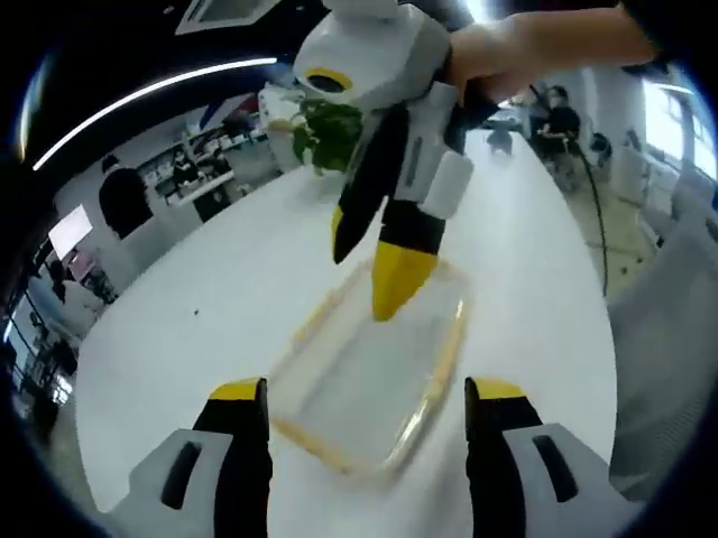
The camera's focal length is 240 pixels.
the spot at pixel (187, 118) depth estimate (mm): 2962
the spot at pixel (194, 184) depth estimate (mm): 3327
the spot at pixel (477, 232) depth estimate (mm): 358
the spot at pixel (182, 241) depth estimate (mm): 729
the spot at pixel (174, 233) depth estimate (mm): 1909
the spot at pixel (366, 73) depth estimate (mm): 83
